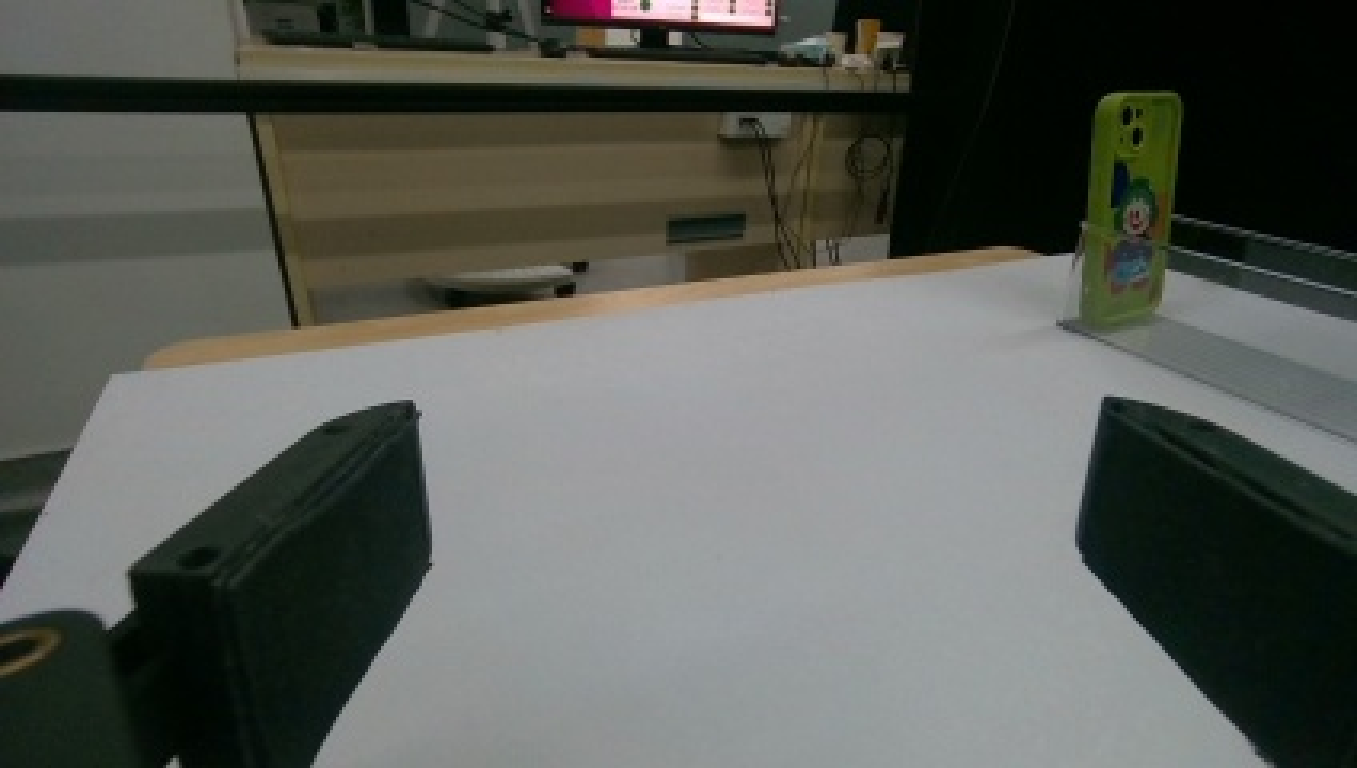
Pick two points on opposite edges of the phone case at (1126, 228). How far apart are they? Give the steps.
Physical size ≈ 14.4 cm
Edge pixels: (1118, 320), (1140, 94)
Size in the image = √((1140 - 1118)² + (320 - 94)²) = 227 px
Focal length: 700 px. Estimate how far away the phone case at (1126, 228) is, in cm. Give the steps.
Distance = focal length · physical size / size in the image = 700 · 14.4 / 227 = 44.4 cm
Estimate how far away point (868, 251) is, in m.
1.895
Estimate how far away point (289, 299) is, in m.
1.319
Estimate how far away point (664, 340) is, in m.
0.429
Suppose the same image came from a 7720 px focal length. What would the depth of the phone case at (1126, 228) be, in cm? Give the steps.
Distance = focal length · physical size / size in the image = 7720 · 14.4 / 227 = 489.7 cm
